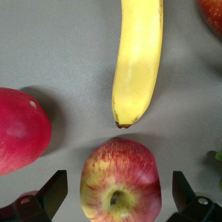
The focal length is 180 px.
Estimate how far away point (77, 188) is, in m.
0.203
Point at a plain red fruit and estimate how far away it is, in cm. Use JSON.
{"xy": [9, 131], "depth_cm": 12.9}
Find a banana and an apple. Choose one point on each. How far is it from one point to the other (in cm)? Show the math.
Banana: at (136, 65), depth ~ 14.3 cm
Apple: at (120, 183), depth ~ 13.4 cm
Gap in the image plane ~ 9.1 cm
Depth gap = 14.3 - 13.4 = 0.9 cm
Straight-line distance = sqrt(gap in the image plane**2 + depth gap**2) = sqrt(9.1**2 + 0.9**2) = 9.1 cm
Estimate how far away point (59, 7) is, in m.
0.170
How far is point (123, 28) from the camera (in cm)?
14.1
